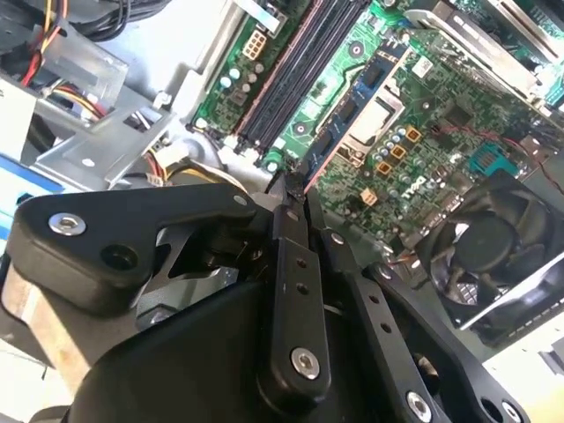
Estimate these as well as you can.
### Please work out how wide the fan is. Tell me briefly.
Probably around 9.0 cm.

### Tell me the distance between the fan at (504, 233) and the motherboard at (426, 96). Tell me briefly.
Looks like 12.6 cm.

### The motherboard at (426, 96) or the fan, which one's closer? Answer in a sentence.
The fan is closer.

